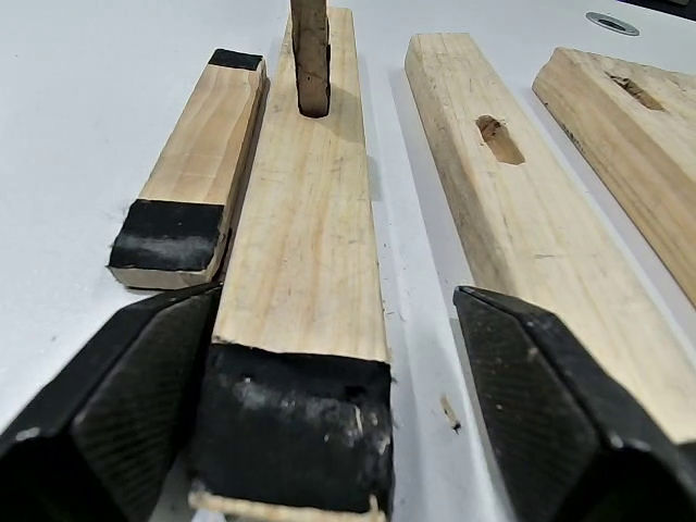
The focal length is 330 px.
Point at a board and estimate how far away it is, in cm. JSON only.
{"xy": [170, 244], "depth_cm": 9.6}
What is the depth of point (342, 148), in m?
0.12
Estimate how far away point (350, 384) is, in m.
0.07
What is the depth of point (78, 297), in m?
0.10
